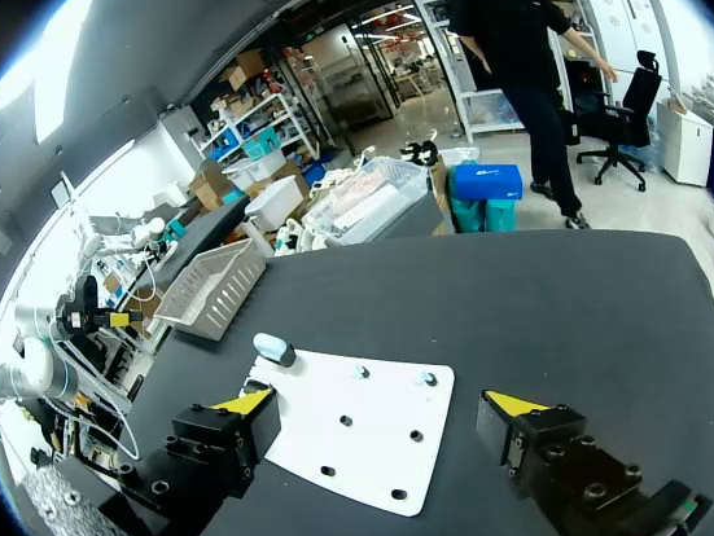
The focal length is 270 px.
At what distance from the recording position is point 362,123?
5.043m

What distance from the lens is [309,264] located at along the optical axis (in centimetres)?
54.6

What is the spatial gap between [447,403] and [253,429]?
0.212 meters

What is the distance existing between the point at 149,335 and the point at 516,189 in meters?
3.492

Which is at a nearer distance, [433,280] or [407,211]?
[433,280]

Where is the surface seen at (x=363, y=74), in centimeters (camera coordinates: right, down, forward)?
(3.6, -391.0, 448.7)

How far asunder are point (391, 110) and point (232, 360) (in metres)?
5.607

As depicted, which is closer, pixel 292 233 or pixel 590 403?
pixel 590 403

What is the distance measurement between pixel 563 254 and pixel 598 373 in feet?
0.578

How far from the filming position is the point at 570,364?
0.197 metres

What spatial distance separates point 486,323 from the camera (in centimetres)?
28.1

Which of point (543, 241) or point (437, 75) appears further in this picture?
point (437, 75)

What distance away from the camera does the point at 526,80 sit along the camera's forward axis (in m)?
0.903

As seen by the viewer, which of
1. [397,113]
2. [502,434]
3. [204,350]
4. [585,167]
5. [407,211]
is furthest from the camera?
[397,113]

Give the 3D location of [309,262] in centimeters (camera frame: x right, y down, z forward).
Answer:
(-9.8, -1.3, 55.6)

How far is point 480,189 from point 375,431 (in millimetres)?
1199

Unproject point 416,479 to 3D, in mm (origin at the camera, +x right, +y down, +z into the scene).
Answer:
(50, 188, 185)

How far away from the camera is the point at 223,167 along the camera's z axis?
354.5cm

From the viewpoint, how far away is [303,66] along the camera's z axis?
2.896 m

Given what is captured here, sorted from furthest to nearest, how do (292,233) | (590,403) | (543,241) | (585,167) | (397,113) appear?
1. (397,113)
2. (585,167)
3. (292,233)
4. (543,241)
5. (590,403)

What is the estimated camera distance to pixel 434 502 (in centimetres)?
16.7

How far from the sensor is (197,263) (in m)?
0.771

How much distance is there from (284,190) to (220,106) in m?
2.860
